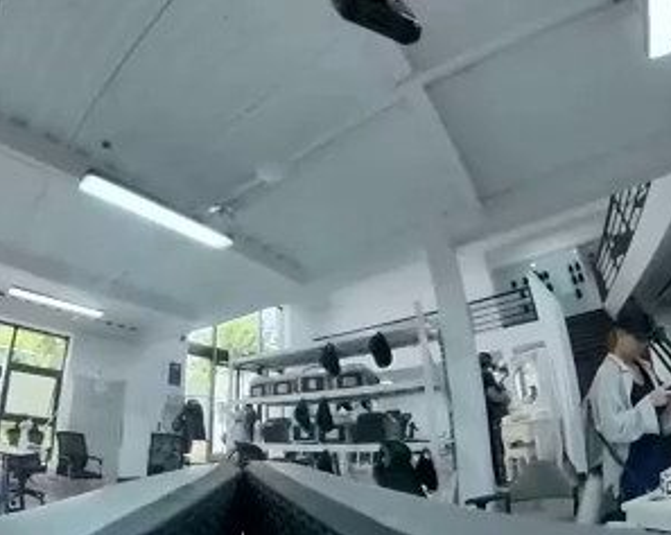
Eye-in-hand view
Looking at this photo, what's the depth of the point at (89, 247) (metres)?
About 2.92 m.

Say the depth of the point at (247, 125). Give it in metres.
About 2.04 m.

Find which of the point at (455, 118) and the point at (317, 251) lies farther from the camera.
The point at (317, 251) lies farther out.

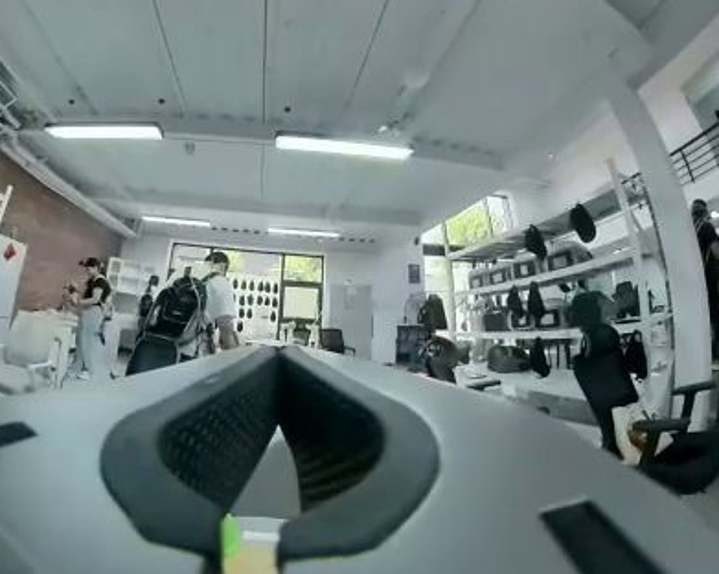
Looking at this photo, what's the depth of the point at (328, 140) (metres)?
About 2.00 m.

Say the depth of the point at (409, 201). Give it in metres.
About 4.24 m.

Find which of the point at (296, 57) and the point at (228, 11) lies farther from the camera.
The point at (296, 57) lies farther out.

